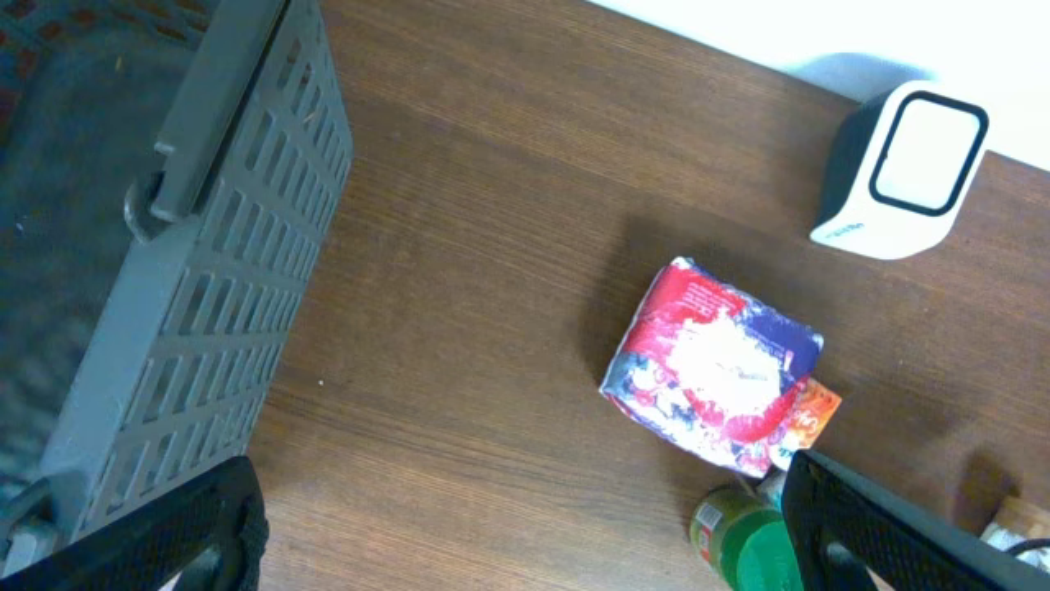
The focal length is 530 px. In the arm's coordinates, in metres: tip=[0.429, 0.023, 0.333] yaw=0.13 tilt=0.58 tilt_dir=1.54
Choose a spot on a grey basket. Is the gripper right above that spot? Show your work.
Grey basket: at (176, 146)
Spot straight below the gripper: (483, 385)
Error right in the picture ≈ -0.109 m
Error up in the picture ≈ 0.091 m
Picture right, in the arm's axes = (cos(yaw), sin(yaw)) = (cos(0.13), sin(0.13)) = (0.992, 0.130)
Picture up, in the arm's axes = (-sin(yaw), cos(yaw)) = (-0.130, 0.992)
Move = error right * picture right + error up * picture up = -0.109 * (0.992, 0.130) + 0.091 * (-0.130, 0.992) = (-0.120, 0.076) m
Target = tip + move = (0.429, 0.023) + (-0.120, 0.076) = (0.309, 0.099) m
Length of the move = sqrt((-0.120)^2 + 0.076^2) = 0.142 m
Lined up (within 0.02 m)? 0.142 >= 0.02, so no
